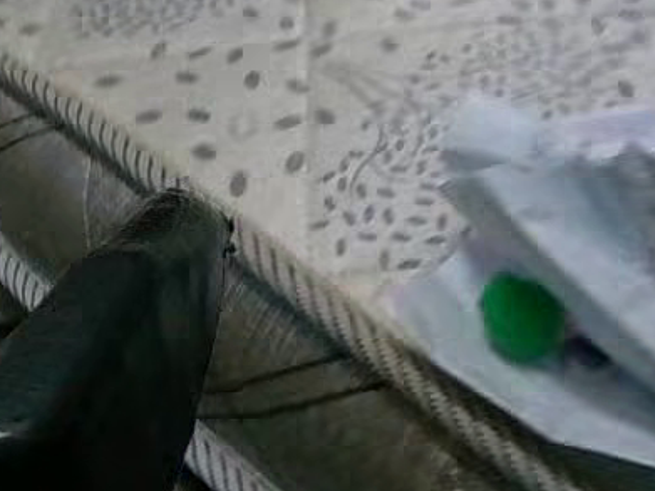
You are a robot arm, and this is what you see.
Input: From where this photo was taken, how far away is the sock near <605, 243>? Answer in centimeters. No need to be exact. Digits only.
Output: 14
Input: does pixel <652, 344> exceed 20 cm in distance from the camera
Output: nope
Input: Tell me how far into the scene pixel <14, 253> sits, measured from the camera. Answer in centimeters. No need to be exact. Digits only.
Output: 27
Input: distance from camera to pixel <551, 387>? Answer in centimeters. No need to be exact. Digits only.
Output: 14
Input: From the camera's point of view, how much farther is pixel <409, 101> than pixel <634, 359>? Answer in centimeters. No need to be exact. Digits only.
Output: 8
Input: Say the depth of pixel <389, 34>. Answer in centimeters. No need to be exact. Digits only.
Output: 24
